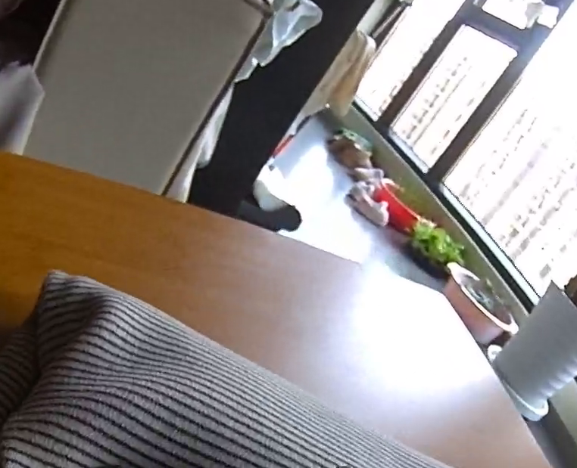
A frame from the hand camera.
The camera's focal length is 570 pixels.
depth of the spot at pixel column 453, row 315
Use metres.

0.503 metres

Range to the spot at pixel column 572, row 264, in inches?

90.1 inches

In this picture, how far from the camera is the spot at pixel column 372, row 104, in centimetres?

378.3 centimetres

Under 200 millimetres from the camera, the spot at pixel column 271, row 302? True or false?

False

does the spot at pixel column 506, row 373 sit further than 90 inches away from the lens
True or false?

False

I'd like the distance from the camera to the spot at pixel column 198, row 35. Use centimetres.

66.1 centimetres

